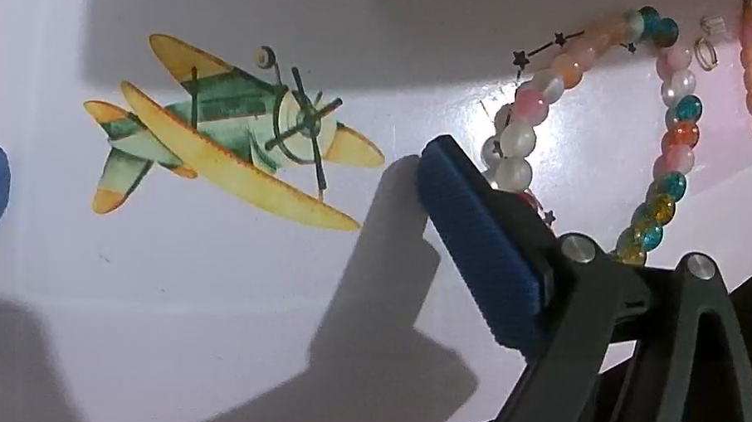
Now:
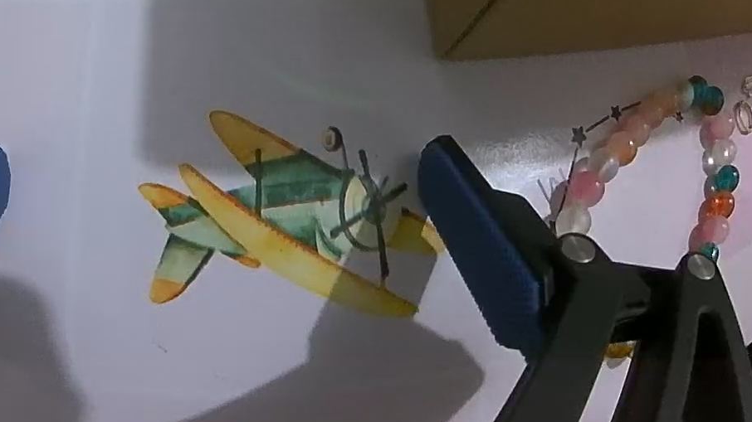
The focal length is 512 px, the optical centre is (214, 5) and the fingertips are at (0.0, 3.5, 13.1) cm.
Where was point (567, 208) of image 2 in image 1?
[511, 125]
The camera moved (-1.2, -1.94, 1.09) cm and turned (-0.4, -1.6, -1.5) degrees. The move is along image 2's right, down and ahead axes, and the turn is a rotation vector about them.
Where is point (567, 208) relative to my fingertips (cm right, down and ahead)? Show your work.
Same point in image 1: (511, 125)
Lens distortion: too large to triangulate
Depth by eye ≈ 10.2 cm
Right of the camera ≈ 9.2 cm
Down from the camera ≈ 5.3 cm
Offset = (right, down, depth) − fingertips = (9.2, 5.3, 10.2) − (0.0, 3.5, 13.1) = (9.2, 1.8, -2.9) cm
Between the fingers? no
